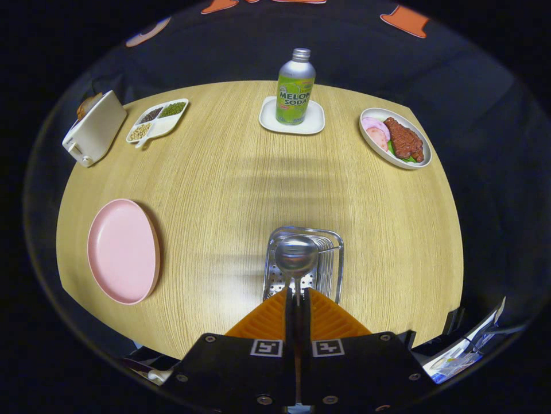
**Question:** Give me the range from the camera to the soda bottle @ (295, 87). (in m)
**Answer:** 0.244 m.

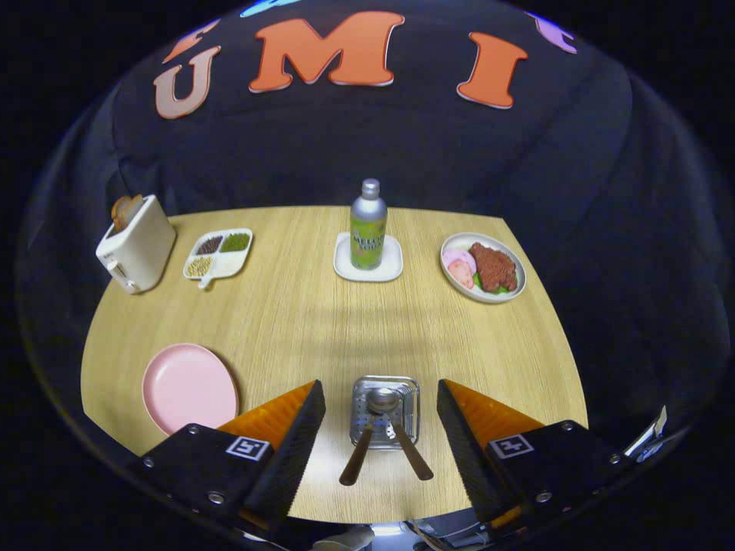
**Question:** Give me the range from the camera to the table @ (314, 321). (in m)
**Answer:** 0.404 m.

